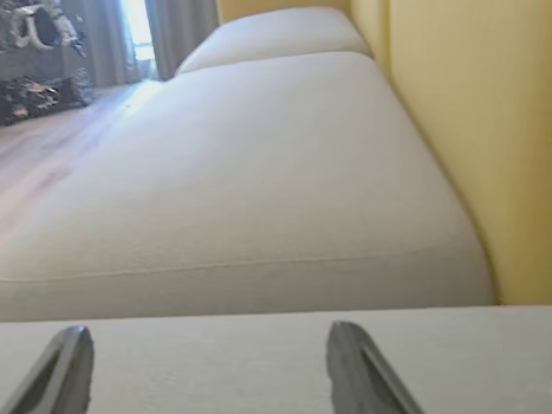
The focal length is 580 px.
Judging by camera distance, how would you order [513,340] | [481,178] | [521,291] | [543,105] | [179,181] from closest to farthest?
[513,340]
[543,105]
[521,291]
[481,178]
[179,181]

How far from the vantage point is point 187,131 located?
969 mm

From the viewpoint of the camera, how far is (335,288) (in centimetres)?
57.5

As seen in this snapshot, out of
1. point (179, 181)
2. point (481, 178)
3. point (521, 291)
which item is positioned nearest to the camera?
point (521, 291)

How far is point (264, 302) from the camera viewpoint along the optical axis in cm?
57.5

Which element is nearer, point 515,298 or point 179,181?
point 515,298

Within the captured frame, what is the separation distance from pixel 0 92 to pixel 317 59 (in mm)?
2362

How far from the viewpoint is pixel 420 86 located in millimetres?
1066

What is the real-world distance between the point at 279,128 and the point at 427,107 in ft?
0.806

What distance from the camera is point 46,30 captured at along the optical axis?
327.4cm

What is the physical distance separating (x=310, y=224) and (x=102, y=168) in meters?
0.380

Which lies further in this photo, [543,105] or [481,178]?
[481,178]

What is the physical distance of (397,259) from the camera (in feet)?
1.916

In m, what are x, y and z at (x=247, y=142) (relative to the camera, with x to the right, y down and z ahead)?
(-0.043, -0.092, 0.875)

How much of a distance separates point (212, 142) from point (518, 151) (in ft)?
1.514

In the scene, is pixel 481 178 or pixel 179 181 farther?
pixel 179 181

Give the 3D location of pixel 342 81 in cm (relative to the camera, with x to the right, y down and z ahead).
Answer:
(12.3, -23.9, 120.2)

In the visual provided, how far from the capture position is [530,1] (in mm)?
528

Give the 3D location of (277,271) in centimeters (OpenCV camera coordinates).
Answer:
(0.1, 6.4, 57.9)

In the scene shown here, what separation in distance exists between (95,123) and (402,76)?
1950mm

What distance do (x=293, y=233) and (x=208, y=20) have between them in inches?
129.75

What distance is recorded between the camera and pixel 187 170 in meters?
0.777

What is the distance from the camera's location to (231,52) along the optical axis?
1815 millimetres
